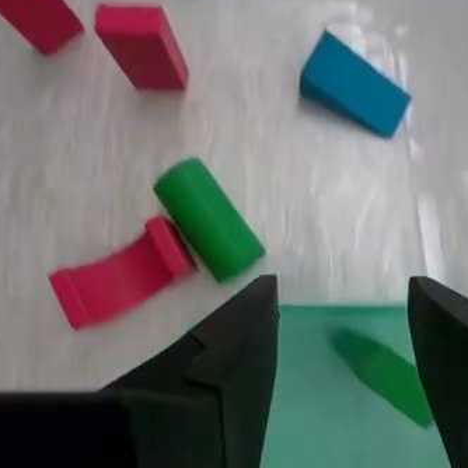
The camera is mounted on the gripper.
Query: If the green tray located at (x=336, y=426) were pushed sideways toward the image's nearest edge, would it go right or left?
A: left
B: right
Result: B
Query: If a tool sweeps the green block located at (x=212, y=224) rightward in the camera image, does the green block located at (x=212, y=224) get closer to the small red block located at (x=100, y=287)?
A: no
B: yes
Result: A
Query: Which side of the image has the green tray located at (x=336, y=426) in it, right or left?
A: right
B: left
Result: A
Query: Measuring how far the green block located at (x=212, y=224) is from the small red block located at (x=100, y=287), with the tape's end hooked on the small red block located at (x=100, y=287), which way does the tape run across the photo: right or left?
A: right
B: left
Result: A
